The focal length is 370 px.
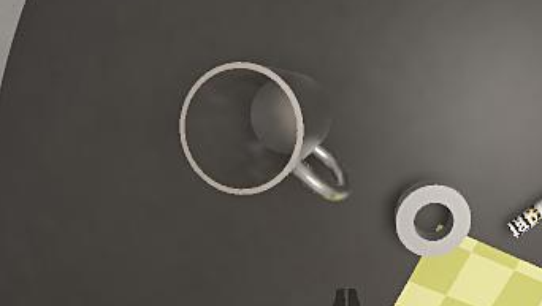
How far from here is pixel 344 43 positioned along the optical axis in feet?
0.92

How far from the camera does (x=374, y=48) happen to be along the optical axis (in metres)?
0.27

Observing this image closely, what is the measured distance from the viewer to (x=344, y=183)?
231 mm

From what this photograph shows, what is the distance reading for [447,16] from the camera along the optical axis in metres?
0.25

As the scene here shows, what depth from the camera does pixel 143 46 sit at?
32.9 cm

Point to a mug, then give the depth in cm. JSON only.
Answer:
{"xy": [259, 130], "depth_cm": 30.6}

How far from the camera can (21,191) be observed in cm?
41.2

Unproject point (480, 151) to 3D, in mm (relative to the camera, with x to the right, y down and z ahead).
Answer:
(164, -4, 262)

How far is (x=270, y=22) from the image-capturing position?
293 millimetres

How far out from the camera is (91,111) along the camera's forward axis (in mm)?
357

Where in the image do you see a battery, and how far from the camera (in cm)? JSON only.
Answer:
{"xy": [534, 214], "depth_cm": 24.3}

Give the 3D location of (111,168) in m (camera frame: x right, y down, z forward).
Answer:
(-0.163, 0.013, 0.360)
